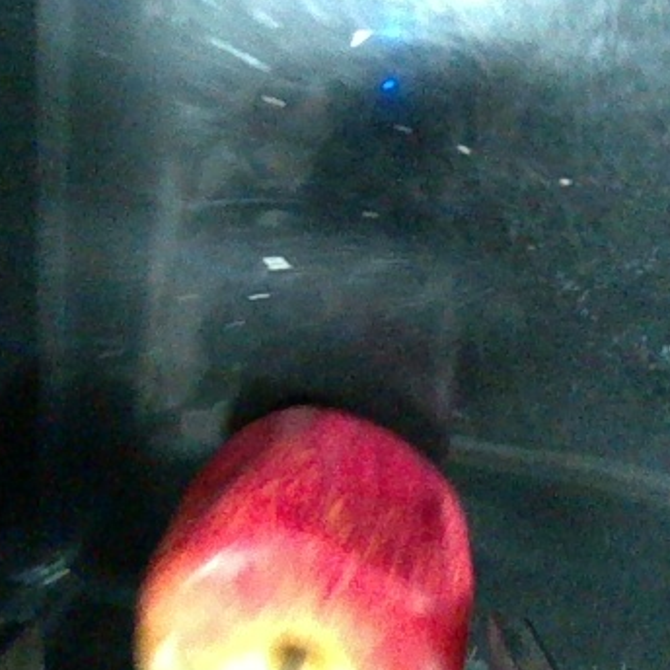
Check the distance from my fingertips to the apple at 306,598. I need it in centimeters. Answer: 3.3 centimetres
